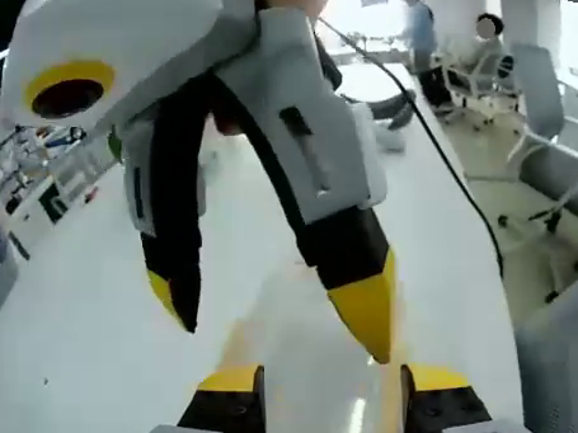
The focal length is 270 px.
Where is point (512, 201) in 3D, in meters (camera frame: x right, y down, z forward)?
(1.354, -0.130, 1.235)

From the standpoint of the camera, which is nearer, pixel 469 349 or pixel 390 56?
pixel 469 349

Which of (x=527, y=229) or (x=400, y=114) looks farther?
(x=527, y=229)

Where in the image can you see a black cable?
[457, 178]

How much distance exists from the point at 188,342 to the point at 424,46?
3635 millimetres

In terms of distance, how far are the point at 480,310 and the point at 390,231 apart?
14.6cm

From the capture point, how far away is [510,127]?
81.03 inches

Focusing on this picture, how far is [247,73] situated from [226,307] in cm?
25.8

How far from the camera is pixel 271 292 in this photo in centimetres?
28.5

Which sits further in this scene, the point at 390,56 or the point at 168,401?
the point at 390,56

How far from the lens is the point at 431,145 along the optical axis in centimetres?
46.5

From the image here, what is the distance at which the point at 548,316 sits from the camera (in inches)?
5.51

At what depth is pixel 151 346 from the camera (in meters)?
0.259

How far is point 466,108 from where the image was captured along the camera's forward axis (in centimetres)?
236.7

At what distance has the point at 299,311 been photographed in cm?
25.6

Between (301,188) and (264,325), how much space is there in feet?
0.693

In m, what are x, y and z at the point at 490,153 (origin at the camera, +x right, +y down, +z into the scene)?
(1.623, -0.574, 1.717)

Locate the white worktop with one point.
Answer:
(71, 354)

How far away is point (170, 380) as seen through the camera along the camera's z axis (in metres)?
0.222
